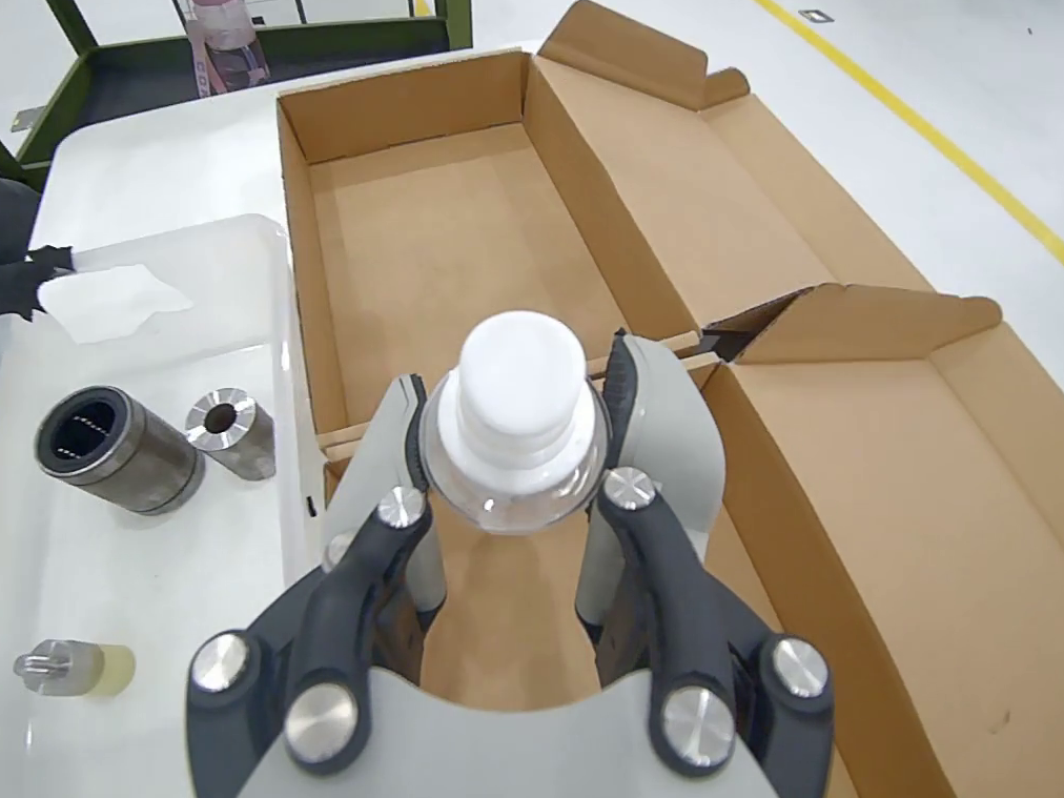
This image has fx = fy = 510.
From the dark linear bearing seen at (117,451) to the small steel bushing seen at (231,433) it is two inches.
The breadth of the dark linear bearing is about two inches.
